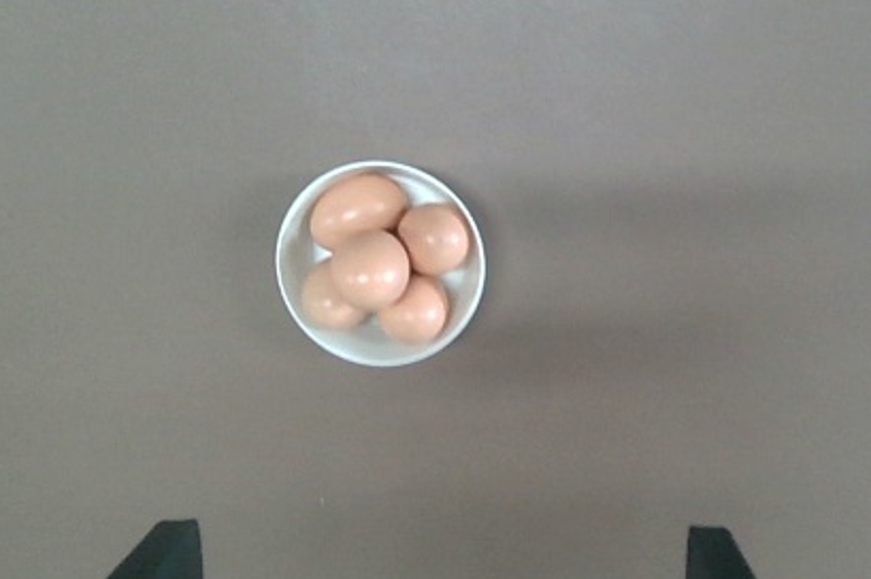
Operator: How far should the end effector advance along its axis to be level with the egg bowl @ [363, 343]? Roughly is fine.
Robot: about 13 inches
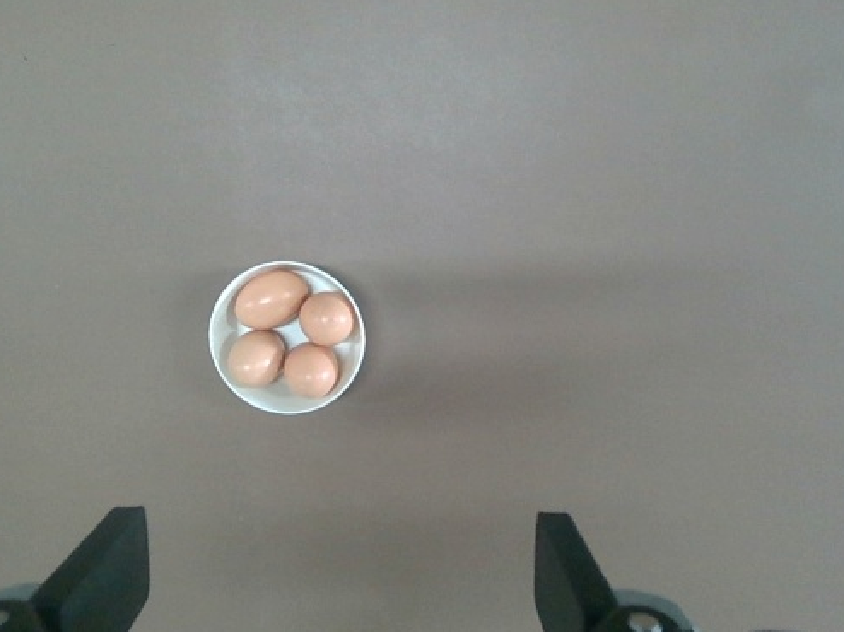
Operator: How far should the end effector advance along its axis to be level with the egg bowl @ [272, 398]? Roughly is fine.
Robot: about 14 inches
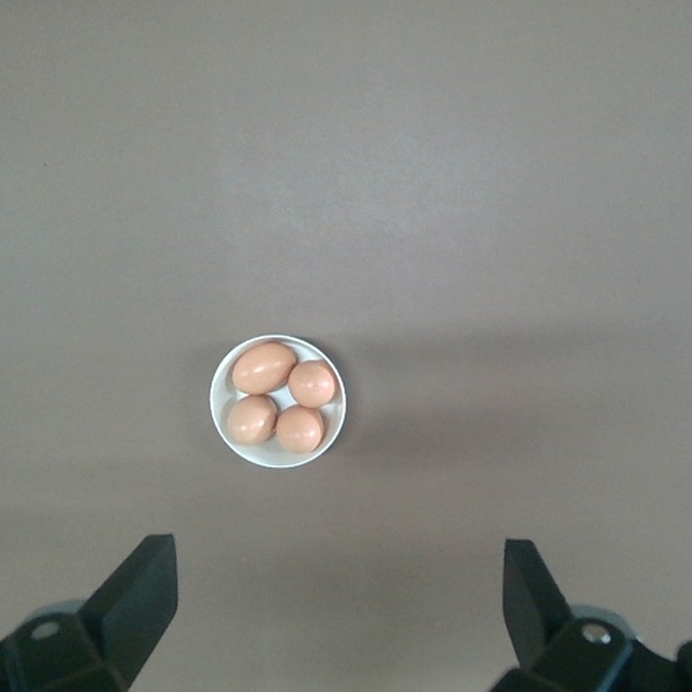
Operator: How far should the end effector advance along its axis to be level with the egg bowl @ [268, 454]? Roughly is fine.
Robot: about 13 inches
